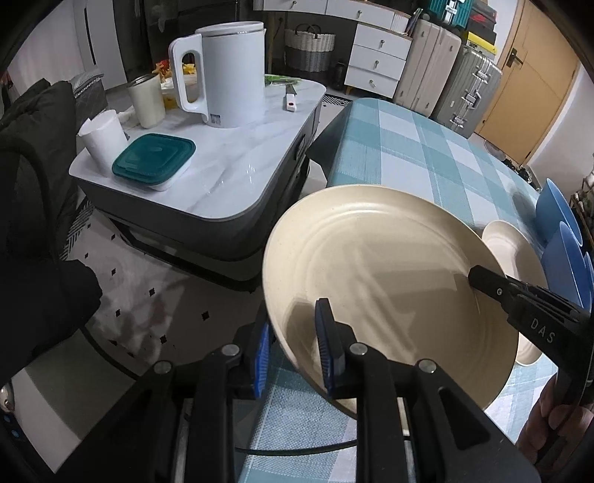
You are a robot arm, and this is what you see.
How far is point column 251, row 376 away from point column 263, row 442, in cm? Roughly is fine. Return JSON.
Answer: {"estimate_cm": 10}
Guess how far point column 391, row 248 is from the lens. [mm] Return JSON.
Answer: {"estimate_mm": 175}
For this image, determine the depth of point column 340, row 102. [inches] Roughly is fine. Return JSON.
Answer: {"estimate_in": 48}
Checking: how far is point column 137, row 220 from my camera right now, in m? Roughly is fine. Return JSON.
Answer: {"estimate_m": 0.40}
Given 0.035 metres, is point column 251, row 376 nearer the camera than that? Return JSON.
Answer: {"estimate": false}
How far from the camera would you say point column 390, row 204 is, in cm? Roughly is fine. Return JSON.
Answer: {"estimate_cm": 19}
